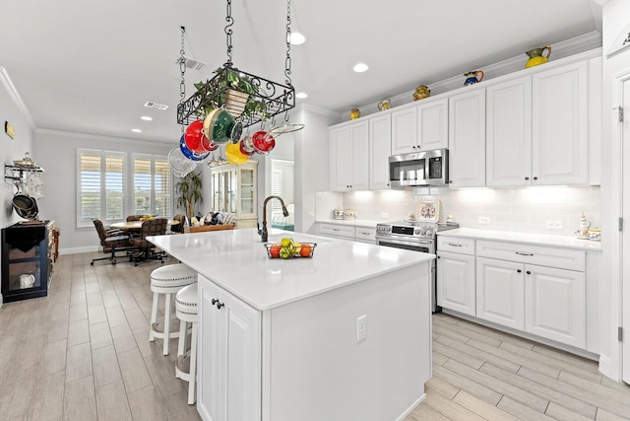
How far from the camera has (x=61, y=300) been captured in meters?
3.88

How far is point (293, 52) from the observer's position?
307 centimetres

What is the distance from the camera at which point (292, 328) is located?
1.25 m

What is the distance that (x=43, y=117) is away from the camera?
5.58 m

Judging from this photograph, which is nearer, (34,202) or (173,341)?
(173,341)

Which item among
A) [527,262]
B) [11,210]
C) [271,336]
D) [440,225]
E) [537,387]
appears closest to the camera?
[271,336]

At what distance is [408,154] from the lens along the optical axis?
3.92 metres

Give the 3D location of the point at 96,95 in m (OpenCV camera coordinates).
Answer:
(-3.13, -1.65, 4.34)

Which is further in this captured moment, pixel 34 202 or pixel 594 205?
pixel 34 202

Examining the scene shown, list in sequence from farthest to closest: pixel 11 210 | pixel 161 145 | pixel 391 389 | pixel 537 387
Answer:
pixel 161 145, pixel 11 210, pixel 537 387, pixel 391 389

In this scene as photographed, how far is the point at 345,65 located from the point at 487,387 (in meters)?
3.24

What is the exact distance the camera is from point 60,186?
22.3ft

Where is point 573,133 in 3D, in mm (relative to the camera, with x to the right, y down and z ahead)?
(2254, -670, 2633)

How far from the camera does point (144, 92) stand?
4.21 meters

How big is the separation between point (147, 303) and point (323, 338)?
3.25m

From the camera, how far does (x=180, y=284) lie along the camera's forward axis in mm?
2410

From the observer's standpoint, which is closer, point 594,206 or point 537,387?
point 537,387

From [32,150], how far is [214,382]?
7.44m

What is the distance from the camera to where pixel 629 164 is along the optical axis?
6.73 feet

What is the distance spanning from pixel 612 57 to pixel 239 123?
8.84 feet

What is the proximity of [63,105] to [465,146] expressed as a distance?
5947 mm

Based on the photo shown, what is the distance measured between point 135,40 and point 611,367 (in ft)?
15.6

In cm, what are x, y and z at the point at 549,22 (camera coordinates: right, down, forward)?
(198, -159, 255)
